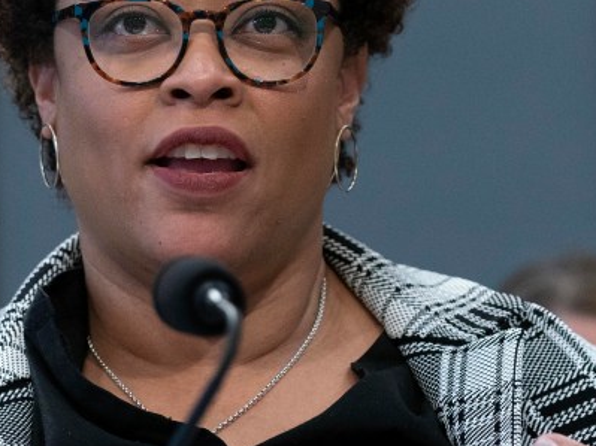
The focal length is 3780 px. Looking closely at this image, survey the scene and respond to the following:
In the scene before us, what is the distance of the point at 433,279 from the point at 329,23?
1.05 feet

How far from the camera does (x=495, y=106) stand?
22.7 feet

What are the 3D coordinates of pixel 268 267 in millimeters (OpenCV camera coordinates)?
(-29, 43, 3631)

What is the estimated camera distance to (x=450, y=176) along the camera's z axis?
689 cm

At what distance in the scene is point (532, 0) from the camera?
6.91m

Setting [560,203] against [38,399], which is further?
[560,203]

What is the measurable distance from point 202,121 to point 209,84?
0.12 ft

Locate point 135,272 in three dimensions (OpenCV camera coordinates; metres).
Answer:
(-0.16, 0.05, 3.63)

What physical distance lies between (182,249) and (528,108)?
11.5ft

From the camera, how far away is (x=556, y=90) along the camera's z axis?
6898mm

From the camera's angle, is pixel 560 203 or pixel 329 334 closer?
pixel 329 334

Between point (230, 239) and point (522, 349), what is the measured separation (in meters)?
0.31

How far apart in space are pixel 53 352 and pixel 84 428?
0.20m

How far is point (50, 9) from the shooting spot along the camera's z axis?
3.80 m

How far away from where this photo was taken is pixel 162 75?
3.44 metres

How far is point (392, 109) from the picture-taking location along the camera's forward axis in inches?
272

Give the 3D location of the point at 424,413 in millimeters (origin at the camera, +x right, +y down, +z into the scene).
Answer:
(118, 178, 3527)

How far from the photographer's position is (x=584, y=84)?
22.6 ft

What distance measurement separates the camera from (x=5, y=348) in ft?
11.9

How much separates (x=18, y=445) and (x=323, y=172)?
0.45m
